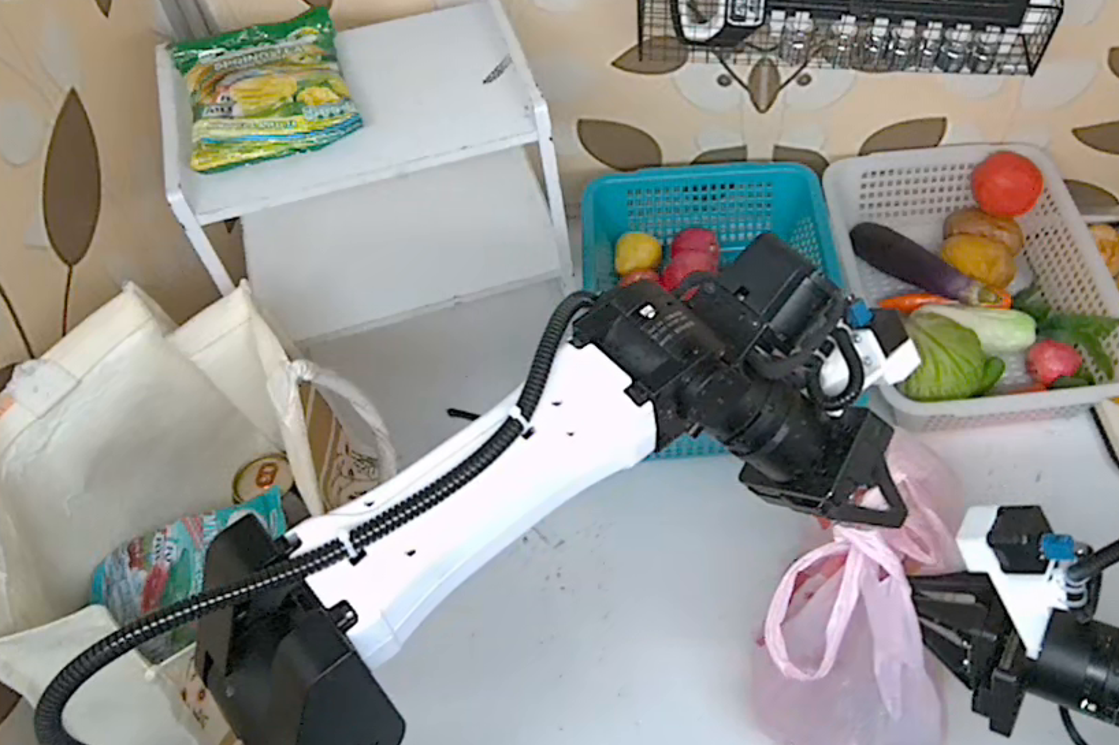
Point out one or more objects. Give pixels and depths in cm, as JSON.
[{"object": "white two-tier shelf", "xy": [341, 172], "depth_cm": 80.4}, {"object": "purple eggplant", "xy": [933, 274], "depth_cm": 110.9}, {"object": "green snack bag", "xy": [266, 92], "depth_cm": 80.4}, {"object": "red tomato", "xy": [1006, 183], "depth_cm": 111.2}]
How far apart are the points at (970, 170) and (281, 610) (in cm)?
87.9
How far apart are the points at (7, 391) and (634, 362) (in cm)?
52.9
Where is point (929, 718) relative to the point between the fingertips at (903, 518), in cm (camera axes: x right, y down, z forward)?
1.6, 13.5, -0.7
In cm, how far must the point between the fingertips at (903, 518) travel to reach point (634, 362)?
27.1
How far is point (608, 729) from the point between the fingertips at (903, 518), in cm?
34.6
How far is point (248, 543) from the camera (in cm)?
45.3
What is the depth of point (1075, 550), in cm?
56.9
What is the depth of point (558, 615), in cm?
91.9
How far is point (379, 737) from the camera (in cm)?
47.6
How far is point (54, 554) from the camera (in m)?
0.779
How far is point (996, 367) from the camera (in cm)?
105.1
